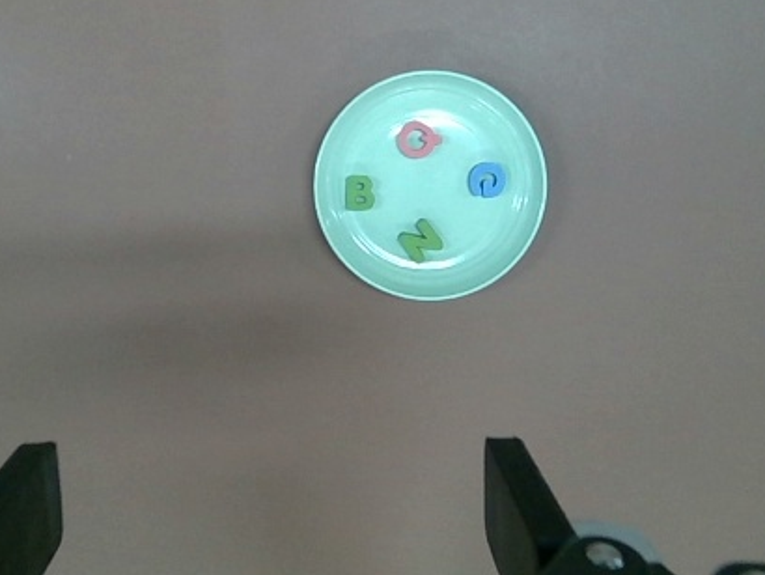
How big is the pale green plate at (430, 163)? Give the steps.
Real size ≈ 19.7 cm
Edges: (314, 185), (545, 185)
Size in the image = 545 − 314 = 231 px
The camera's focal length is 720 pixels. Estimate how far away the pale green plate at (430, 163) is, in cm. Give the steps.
Depth = focal length × real size / size in the image = 720 × 19.7 / 231 = 61.4 cm
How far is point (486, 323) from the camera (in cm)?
65.1
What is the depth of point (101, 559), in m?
0.710
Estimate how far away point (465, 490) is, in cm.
66.9
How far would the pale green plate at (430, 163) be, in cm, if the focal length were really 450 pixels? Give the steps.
Depth = focal length × real size / size in the image = 450 × 19.7 / 231 = 38.4 cm
